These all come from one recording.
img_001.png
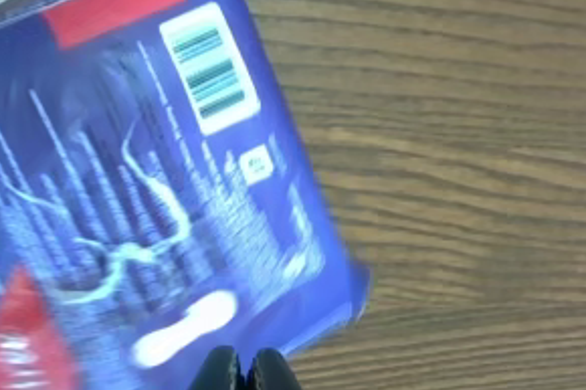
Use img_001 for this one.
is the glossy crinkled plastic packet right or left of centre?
Left

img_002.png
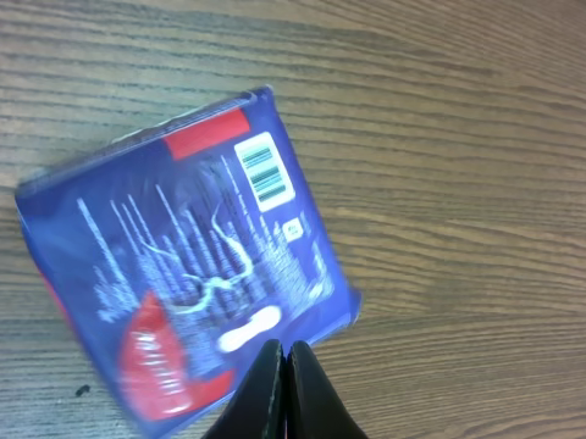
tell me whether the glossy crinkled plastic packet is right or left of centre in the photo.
Left

